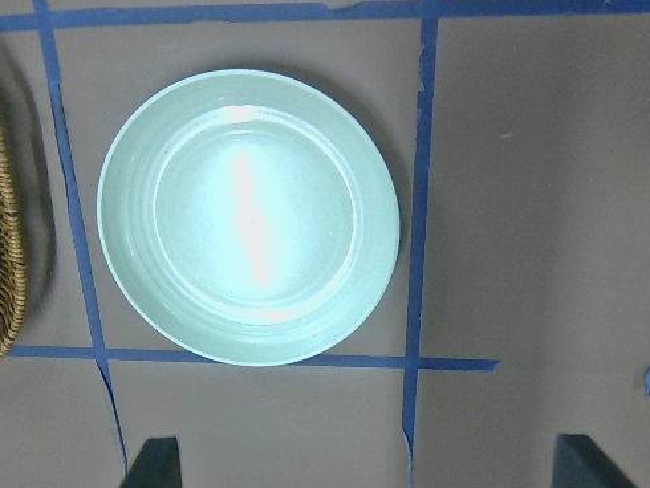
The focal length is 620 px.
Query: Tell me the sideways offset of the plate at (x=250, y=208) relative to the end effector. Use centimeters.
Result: Roughly 6.4 centimeters left.
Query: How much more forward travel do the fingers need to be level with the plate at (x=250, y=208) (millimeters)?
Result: Still 266 millimeters.
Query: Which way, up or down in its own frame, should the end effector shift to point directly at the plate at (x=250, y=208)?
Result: It's up in the gripper's frame.
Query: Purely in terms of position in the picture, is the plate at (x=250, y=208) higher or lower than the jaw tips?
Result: The plate at (x=250, y=208) is higher in the picture.
